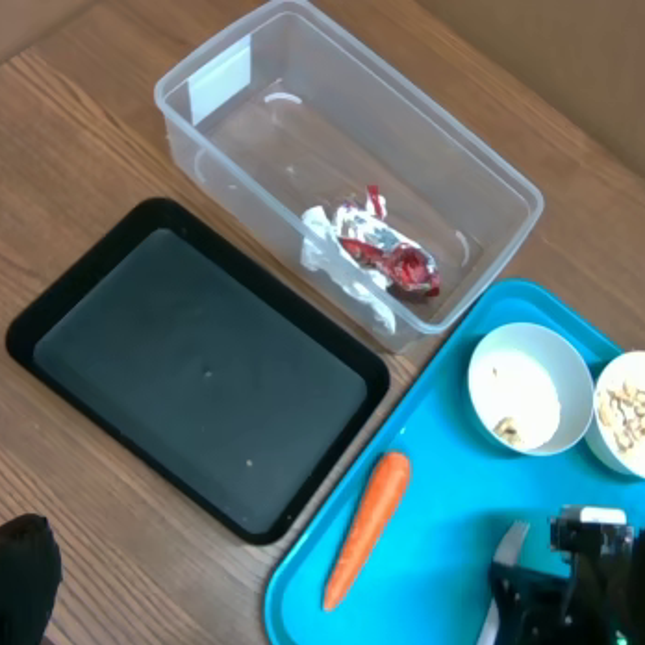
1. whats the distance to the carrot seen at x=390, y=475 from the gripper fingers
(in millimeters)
approx. 413 millimeters
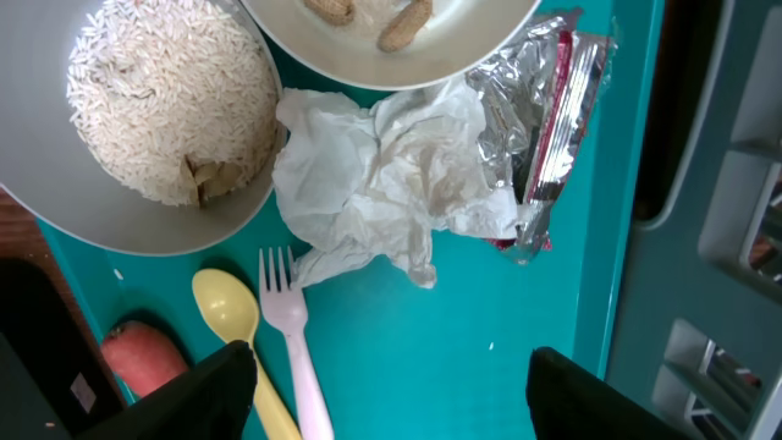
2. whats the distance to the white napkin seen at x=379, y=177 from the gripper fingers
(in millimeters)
approx. 101 millimeters
